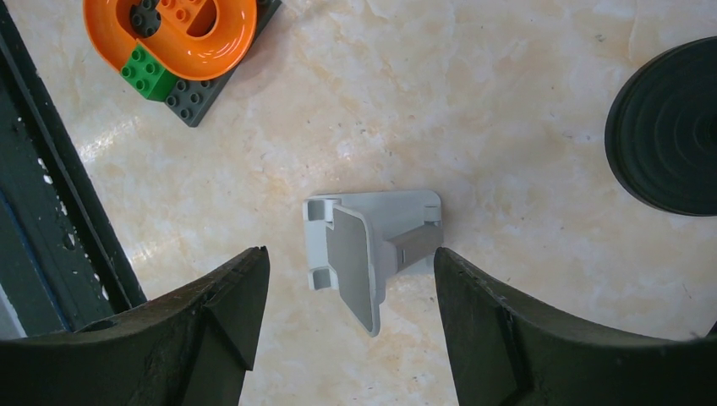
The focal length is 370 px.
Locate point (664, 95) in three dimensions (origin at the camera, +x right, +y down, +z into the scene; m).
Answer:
(0.195, -0.070, 0.231)

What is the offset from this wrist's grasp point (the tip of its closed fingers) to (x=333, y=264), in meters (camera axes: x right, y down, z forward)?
(-0.013, 0.019, 0.100)

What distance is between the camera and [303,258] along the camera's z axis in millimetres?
315

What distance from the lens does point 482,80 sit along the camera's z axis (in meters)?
0.264

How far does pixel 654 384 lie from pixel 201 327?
84 millimetres

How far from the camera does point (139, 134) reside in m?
0.331

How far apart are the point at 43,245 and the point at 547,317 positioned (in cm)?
46.8

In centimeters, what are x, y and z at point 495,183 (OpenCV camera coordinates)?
(10.2, -1.7, 27.2)

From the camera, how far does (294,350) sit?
33.1cm

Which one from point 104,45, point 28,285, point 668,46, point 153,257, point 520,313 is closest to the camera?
point 520,313

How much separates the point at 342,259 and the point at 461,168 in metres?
0.117

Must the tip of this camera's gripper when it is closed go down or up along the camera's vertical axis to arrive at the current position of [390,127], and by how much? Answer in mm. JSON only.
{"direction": "up", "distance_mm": 81}

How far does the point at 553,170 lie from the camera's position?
26.2 cm

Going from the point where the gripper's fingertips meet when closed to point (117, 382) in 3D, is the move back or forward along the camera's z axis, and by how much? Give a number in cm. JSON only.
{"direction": "back", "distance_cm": 9.2}

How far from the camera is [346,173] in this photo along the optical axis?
29.5cm

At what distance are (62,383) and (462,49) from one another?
279 mm

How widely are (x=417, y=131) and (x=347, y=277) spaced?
0.126 m

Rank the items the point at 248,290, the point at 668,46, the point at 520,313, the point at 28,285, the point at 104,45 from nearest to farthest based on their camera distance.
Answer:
the point at 520,313, the point at 248,290, the point at 668,46, the point at 104,45, the point at 28,285

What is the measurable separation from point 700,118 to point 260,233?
1.061ft

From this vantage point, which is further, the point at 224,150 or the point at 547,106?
the point at 224,150

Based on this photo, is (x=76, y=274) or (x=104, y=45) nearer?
(x=104, y=45)

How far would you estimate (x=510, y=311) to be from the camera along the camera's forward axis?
8.1cm

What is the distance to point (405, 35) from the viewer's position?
0.270 m

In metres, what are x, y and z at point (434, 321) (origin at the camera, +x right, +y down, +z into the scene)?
(0.062, 0.095, 0.298)

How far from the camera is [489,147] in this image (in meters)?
0.269

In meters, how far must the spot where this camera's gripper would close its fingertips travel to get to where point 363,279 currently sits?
0.047

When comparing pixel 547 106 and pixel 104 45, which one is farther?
pixel 104 45
